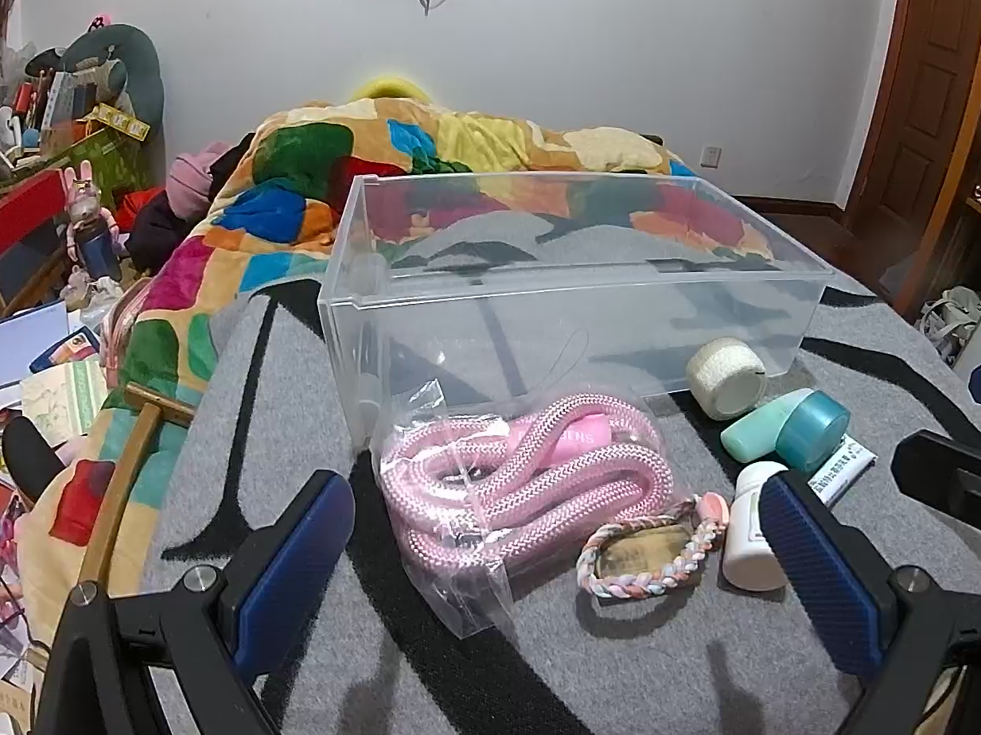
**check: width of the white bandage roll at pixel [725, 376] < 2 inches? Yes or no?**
Yes.

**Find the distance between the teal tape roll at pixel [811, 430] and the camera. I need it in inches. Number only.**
7.8

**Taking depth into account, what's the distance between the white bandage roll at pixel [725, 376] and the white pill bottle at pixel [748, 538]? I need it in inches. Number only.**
3.5

